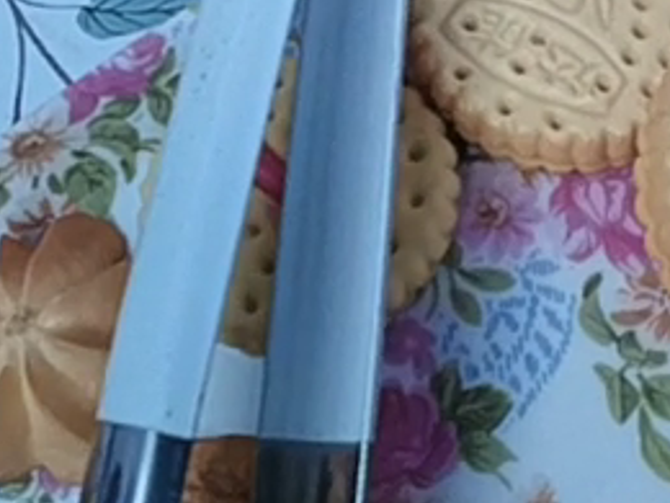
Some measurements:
<question>Looking at this photo, what's the depth of the spot at (545, 401)? Use a full sentence.</question>
<answer>The estimated depth of the spot at (545, 401) from the camera is 11.7 centimeters.</answer>
<question>Between the spot at (478, 264) and the spot at (42, 341), how far is it? Use a full sentence.</question>
<answer>A straight line from the spot at (42, 341) to the spot at (478, 264) would be 6.4 centimeters long.</answer>
<question>Next, the distance between the spot at (367, 439) and the spot at (614, 287). Use a full sentence.</question>
<answer>Measured point to point, the spot at (367, 439) and the spot at (614, 287) are 4.4 centimeters apart.</answer>
<question>Quick check: how far is the spot at (395, 83) from the spot at (405, 318)? Use a full sentence.</question>
<answer>distance from the spot at (395, 83) to the spot at (405, 318) is roughly 3.3 centimeters</answer>
<question>Of the spot at (405, 318) and the spot at (367, 439), is the latter farther from the camera? Write 1 for yes and 0 for no.</question>
<answer>0</answer>
<question>In this picture, how far from the camera is the spot at (395, 83)? Use a full sentence.</question>
<answer>The spot at (395, 83) has a depth from the camera of 11.5 centimeters.</answer>
